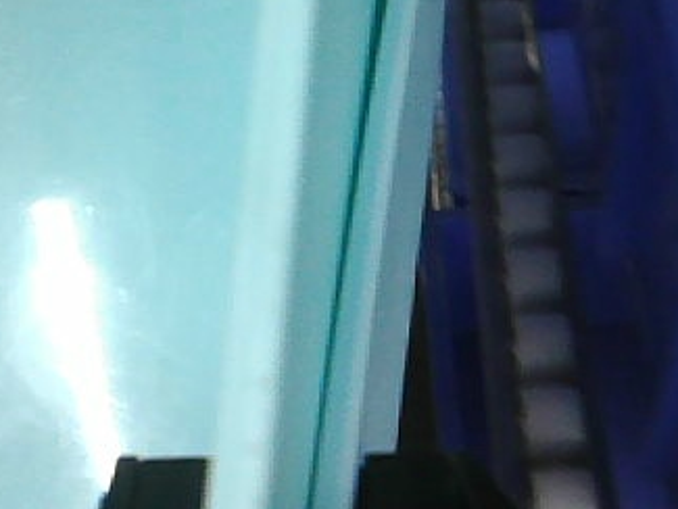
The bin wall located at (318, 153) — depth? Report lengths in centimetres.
10.0 cm.

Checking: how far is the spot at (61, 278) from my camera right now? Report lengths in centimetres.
19.6 cm.

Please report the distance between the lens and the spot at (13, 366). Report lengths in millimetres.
196 mm.

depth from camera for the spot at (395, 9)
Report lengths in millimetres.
127 mm.

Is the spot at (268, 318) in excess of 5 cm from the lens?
Yes.

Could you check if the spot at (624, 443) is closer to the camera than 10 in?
No.

